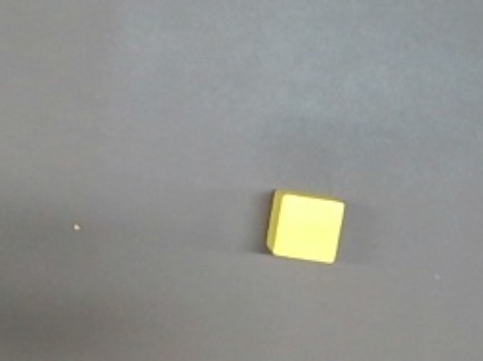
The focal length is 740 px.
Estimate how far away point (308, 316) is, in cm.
64.2
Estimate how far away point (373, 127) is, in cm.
61.7
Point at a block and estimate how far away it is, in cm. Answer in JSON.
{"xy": [306, 226], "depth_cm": 58.3}
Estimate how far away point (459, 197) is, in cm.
62.6
